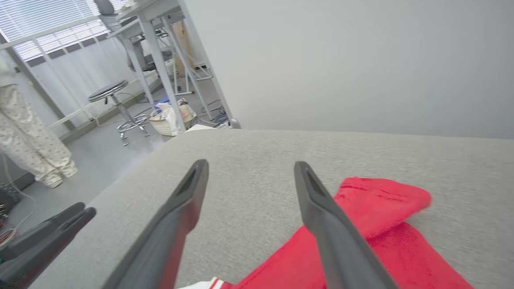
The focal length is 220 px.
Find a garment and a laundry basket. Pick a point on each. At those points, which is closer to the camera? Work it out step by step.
Garment: at (3, 114), depth ≈ 133.2 cm
Laundry basket: at (160, 124), depth ≈ 158.1 cm
Comparison: 133.2 < 158.1
Answer: garment
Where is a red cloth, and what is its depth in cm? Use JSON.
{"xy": [379, 202], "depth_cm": 20.6}
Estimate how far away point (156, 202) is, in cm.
39.3
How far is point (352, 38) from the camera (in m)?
0.469
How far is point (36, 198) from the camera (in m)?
1.570
